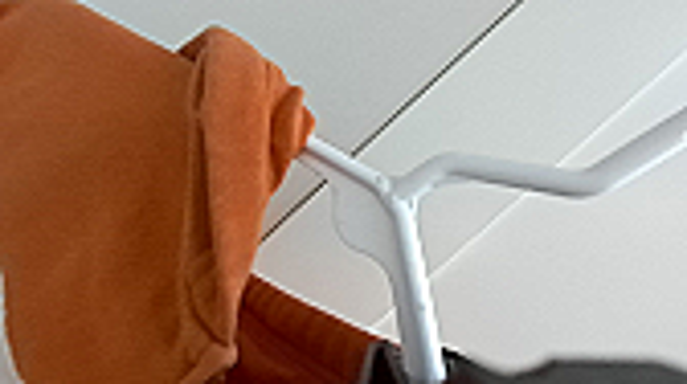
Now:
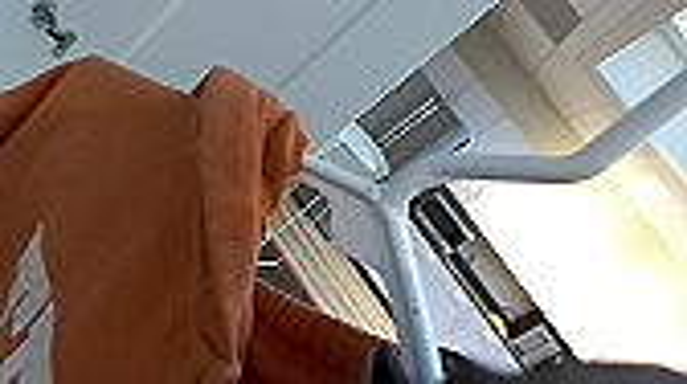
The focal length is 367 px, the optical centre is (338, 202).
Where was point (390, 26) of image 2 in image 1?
[306, 260]
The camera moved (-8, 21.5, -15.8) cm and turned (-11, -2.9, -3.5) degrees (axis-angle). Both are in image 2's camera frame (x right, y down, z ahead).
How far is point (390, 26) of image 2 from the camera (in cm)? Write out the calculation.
In image 1: (306, 260)
Lens distortion: small
With the camera's turn undone = (306, 260) rotated by (11, 2.9, 3.5) degrees = (324, 188)
Disparity in y = 188 − 26 = 162 px
Pixels from centre = 188 − 202 = -14 px
Depth = (focal length × move down − pixels from centre × move ahead) ÷ disparity = (367 × 21.5 − (-14) × (-15.8)) ÷ 162 = (7890.5 − 221.2) ÷ 162 = 7669.3 ÷ 162 = 47.3 cm
